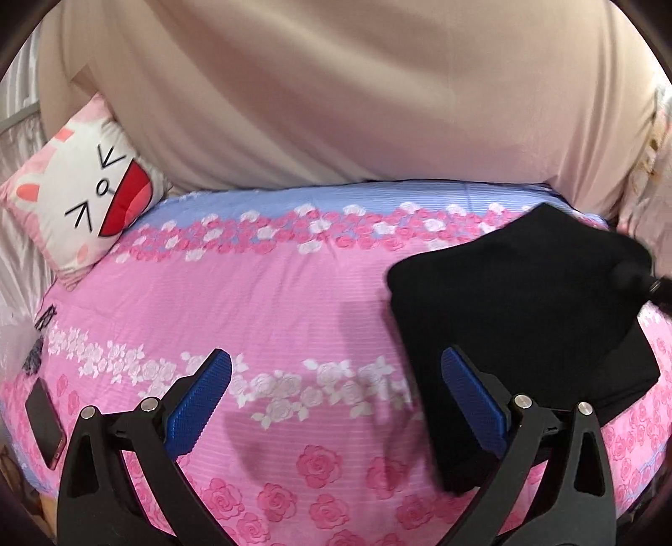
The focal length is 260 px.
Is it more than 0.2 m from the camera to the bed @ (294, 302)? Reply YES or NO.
YES
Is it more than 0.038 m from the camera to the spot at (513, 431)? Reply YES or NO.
YES
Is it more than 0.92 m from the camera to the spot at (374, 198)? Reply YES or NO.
NO
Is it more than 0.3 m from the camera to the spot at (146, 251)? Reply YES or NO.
YES
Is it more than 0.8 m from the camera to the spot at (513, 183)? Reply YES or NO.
NO
